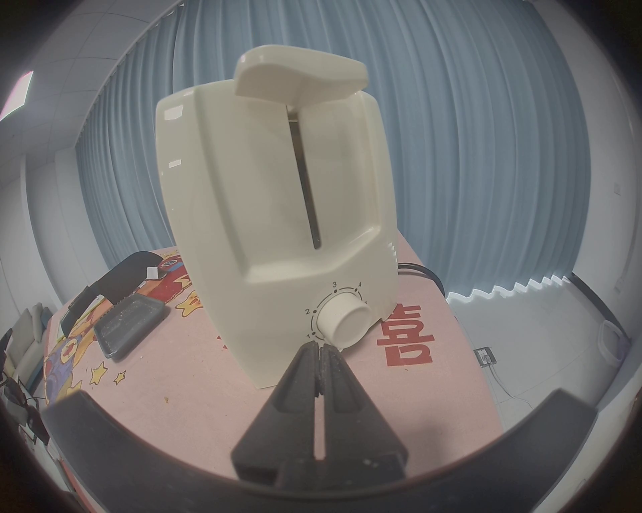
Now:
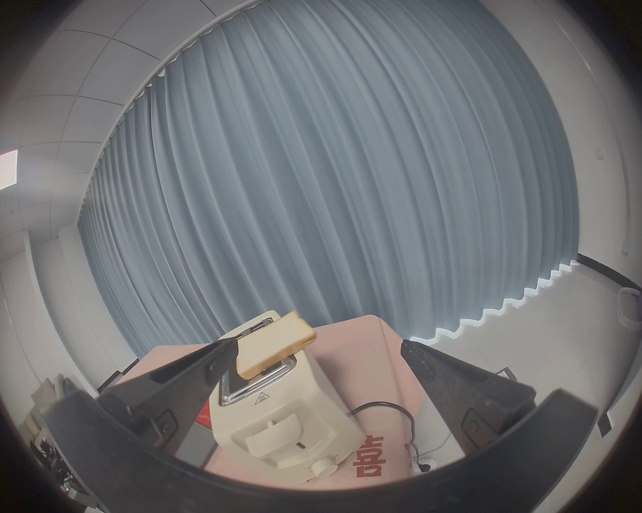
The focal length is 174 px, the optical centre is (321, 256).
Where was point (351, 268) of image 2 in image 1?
hidden
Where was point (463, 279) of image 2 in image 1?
[463, 247]
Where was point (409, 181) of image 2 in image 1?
[433, 131]
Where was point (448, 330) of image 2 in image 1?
hidden
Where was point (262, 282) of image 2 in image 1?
hidden
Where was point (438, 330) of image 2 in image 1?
hidden
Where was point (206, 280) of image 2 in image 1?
hidden
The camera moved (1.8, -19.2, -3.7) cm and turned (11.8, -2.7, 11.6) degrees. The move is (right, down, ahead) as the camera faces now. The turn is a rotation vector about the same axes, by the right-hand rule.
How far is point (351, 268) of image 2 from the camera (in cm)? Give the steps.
Match in image 1: hidden, so can't triangulate
Estimated depth ≈ 92.2 cm
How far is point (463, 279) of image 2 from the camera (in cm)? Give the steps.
Match in image 1: (463, 247)
Lens distortion: too large to triangulate
Estimated depth ≈ 87.2 cm
